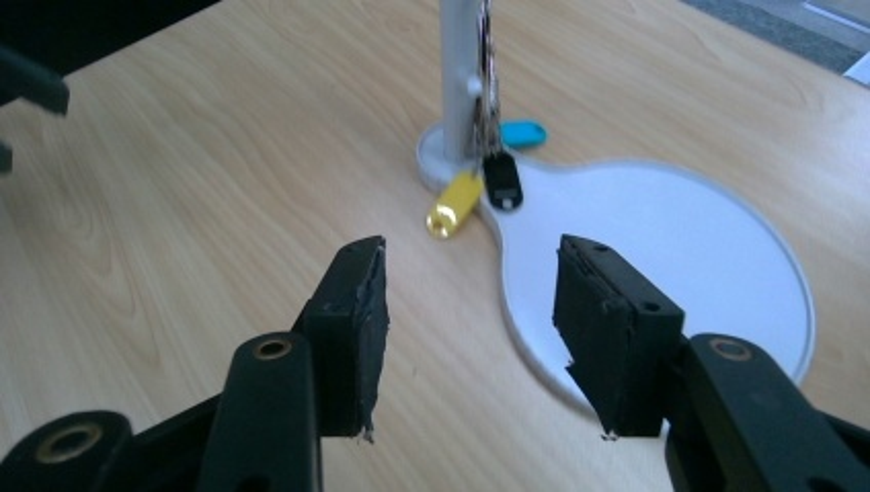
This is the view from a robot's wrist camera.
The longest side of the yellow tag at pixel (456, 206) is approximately 1.9 in.
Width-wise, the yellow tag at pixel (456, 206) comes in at 0.8 in.
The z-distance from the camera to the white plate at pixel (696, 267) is 10.0 in.
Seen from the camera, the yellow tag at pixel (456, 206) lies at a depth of 11.2 in.
